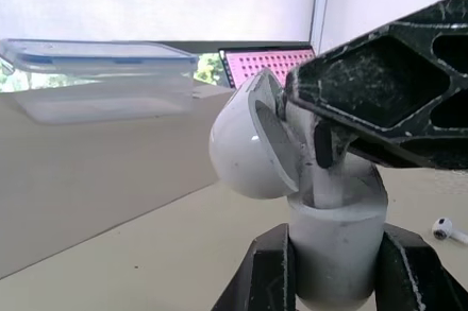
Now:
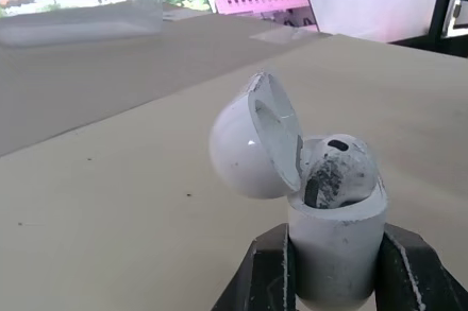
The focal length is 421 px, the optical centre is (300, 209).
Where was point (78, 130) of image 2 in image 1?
[121, 227]
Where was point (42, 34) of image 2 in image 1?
[76, 112]
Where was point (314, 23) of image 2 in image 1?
hidden
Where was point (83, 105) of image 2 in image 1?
[123, 197]
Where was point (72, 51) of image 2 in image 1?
[105, 130]
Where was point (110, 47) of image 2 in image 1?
[141, 126]
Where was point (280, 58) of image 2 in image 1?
hidden
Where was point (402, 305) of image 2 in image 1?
on the gripper
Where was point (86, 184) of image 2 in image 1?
[137, 299]
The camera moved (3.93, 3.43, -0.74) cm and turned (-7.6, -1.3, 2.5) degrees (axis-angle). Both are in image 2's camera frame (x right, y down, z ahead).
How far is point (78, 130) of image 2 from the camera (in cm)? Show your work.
Match in image 1: (121, 227)
Lens distortion: small
With the camera's turn undone = (121, 227) rotated by (7.6, 1.3, -2.5) degrees = (132, 179)
Disparity in x = 132 - 78 = 54 px
Pixels from centre = 132 - 300 = -168 px
Depth = (focal length * move right - pixels from centre * move ahead) / disparity = (421 * 3.93 - (-168) * (-0.74)) / 54 = (1654.53 - 124.32) / 54 = 1530.21 / 54 = 28.3 cm
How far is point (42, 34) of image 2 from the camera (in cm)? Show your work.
Match in image 1: (76, 112)
Lens distortion: too large to triangulate
Depth by eye ~ 43.4 cm
